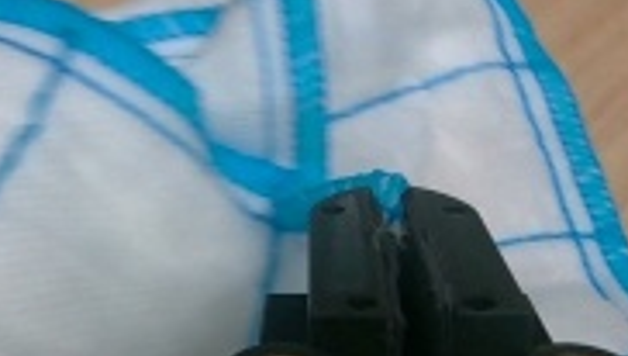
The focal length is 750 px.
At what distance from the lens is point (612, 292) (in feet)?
0.51

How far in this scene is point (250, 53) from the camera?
0.529 ft

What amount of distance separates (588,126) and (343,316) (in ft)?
0.41

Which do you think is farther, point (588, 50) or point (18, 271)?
point (588, 50)

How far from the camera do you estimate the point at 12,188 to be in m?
0.14

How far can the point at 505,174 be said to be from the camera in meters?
0.17

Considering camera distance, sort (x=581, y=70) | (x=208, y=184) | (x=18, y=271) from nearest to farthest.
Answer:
(x=18, y=271)
(x=208, y=184)
(x=581, y=70)

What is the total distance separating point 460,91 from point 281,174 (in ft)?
0.16

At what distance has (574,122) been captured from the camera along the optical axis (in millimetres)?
181

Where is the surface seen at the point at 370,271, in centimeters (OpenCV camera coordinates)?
(0.7, 1.1, 8.9)

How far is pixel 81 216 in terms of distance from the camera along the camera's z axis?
0.14 metres

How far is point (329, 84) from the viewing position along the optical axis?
162 mm

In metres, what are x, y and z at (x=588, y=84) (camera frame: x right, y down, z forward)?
(0.070, -0.023, 0.192)

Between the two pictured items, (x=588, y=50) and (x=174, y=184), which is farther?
(x=588, y=50)

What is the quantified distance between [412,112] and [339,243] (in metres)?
0.07

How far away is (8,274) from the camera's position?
12.6 cm

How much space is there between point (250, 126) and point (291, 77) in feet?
0.05

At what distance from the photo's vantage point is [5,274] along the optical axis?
12.6cm

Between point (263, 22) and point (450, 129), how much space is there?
0.153ft

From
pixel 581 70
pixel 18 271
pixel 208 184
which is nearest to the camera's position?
pixel 18 271

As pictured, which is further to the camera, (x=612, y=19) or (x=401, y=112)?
(x=612, y=19)

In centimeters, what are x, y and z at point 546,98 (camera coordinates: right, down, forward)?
(5.6, -1.9, 18.0)

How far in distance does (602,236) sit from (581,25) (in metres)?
0.07
